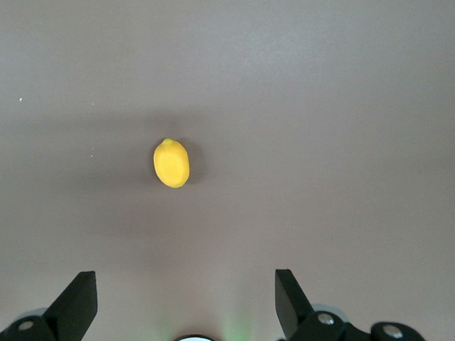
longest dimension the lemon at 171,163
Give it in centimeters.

9.1 centimeters.

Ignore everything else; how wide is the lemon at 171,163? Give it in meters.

0.062 meters.

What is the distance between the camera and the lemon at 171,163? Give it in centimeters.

52.3 centimeters.

